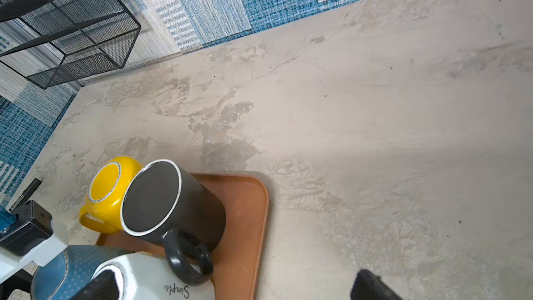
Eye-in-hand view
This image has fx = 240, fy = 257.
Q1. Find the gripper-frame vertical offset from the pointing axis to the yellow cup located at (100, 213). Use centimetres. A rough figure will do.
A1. down: 10 cm

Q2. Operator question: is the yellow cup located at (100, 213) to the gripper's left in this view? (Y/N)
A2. Y

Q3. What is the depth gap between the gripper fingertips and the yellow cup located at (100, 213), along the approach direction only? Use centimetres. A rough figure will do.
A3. around 16 cm

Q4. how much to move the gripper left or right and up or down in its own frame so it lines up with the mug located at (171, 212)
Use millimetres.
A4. left: 58 mm; down: 64 mm

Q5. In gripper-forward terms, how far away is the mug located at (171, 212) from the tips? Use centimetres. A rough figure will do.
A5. around 12 cm

